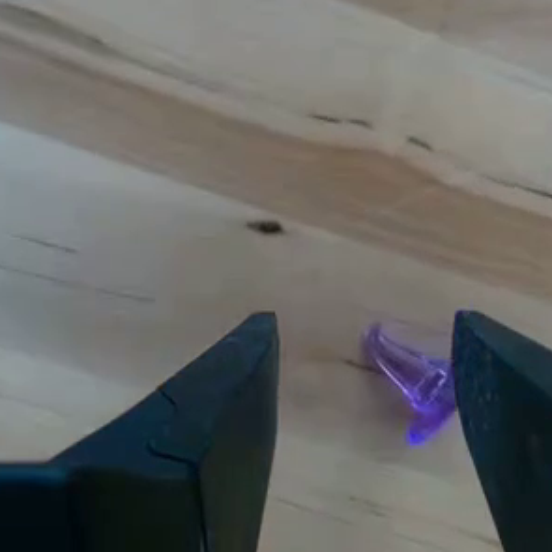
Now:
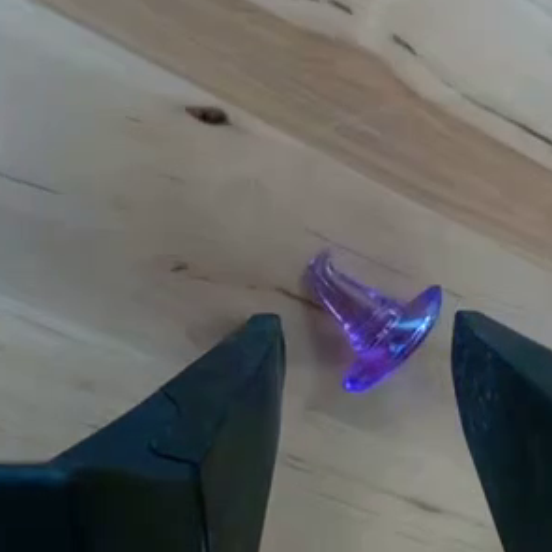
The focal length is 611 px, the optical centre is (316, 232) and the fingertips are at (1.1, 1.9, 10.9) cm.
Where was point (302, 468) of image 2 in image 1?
[383, 514]
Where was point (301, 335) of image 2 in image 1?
[365, 396]
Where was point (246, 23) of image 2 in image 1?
[284, 150]
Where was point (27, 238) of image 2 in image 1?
[132, 336]
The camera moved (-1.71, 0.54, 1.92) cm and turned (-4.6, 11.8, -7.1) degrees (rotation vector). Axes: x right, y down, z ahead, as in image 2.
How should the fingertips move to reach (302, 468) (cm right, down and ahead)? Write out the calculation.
Same point in image 1: (383, 514)
Lens distortion: small
Corrected for the turn = (383, 514) rotated by (4.6, -11.8, 7.1) degrees = (225, 456)
Parallax in x = 225 − 302 = -77 px
Pixels from centre = 225 − 316 = -91 px
Depth = (focal length × move right − pixels from centre × move ahead) ÷ parallax = (611 × (-1.71) − (-91) × 1.92) ÷ (-77) = (-1044.81 − (-174.72)) ÷ (-77) = -870.09 ÷ (-77) = 11.3 cm
Right of the camera = (x − centre x) × depth ÷ focal length = (302 − 316) × 11.3 ÷ 611 = -0.3 cm
Down from the camera = (y − centre y) × depth ÷ focal length = (468 − 232) × 11.3 ÷ 611 = 4.4 cm
From the fingertips = (right, down, depth) − fingertips = (-0.3, 4.4, 11.3) − (1.1, 1.9, 10.9) = (-1.4, 2.5, 0.4) cm
If I closed now, would that point be between the fingertips? no
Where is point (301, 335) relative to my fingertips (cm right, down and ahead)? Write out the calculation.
Same point in image 1: (365, 396)
Lens distortion: small
Corrected for the turn = (365, 396) rotated by (4.6, -11.8, 7.1) degrees = (222, 342)
Parallax in x = 222 − 301 = -79 px
Pixels from centre = 222 − 316 = -94 px
Depth = (focal length × move right − pixels from centre × move ahead) ÷ parallax = (611 × (-1.71) − (-94) × 1.92) ÷ (-79) = (-1044.81 − (-180.48)) ÷ (-79) = -864.33 ÷ (-79) = 10.9 cm
Right of the camera = (x − centre x) × depth ÷ focal length = (301 − 316) × 10.9 ÷ 611 = -0.3 cm
Down from the camera = (y − centre y) × depth ÷ focal length = (335 − 232) × 10.9 ÷ 611 = 1.8 cm
From the fingertips = (right, down, depth) − fingertips = (-0.3, 1.8, 10.9) − (1.1, 1.9, 10.9) = (-1.4, -0.1, 0.0) cm
If I closed now, would that point be between the fingertips? yes
